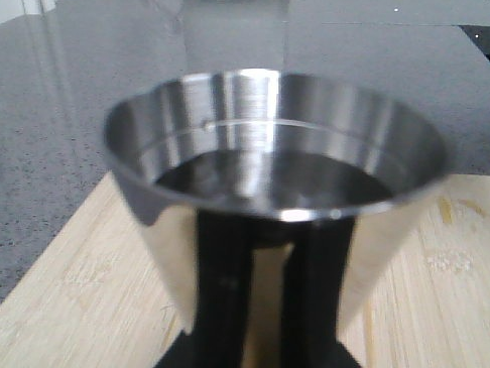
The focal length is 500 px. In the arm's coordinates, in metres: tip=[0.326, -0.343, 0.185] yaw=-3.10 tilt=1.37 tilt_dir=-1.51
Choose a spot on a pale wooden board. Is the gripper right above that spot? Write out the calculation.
Pale wooden board: pixel (466, 331)
Where the gripper would land: (255, 343)
Gap right in the picture ~ 0.077 m
Gap up in the picture ~ 0.054 m
Picture right, in the arm's axes = (cos(yaw), sin(yaw)) = (cos(-3.10), sin(-3.10)) = (-0.999, -0.042)
Picture up, in the arm's axes = (-sin(yaw), cos(yaw)) = (0.042, -0.999)
Move = gap right * picture right + gap up * picture up = 0.077 * (-0.999, -0.042) + 0.054 * (0.042, -0.999) = (-0.075, -0.057) m
New position = tip + move = (0.326, -0.343) + (-0.075, -0.057) = (0.251, -0.400) m
Length of the move = sqrt((-0.075)**2 + (-0.057)**2) = 0.094 m
Lined up (within 0.02 m)? 0.094 >= 0.02, so no
